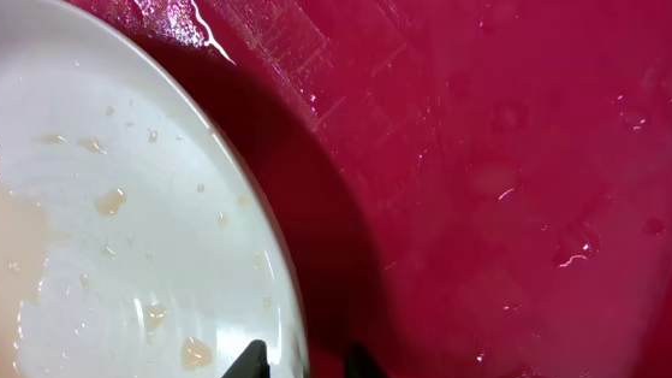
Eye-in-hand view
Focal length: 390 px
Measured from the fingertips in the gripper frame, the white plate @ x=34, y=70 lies 8.2 centimetres to the left, 6.2 centimetres up and 5.1 centimetres forward.
